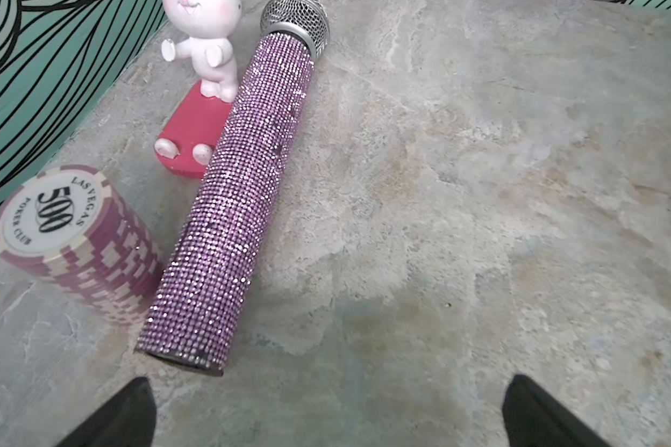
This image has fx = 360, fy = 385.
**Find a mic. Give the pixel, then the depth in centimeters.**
234,186, 17.9 cm

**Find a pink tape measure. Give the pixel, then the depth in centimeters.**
I can't tell, because I don't see any pink tape measure.

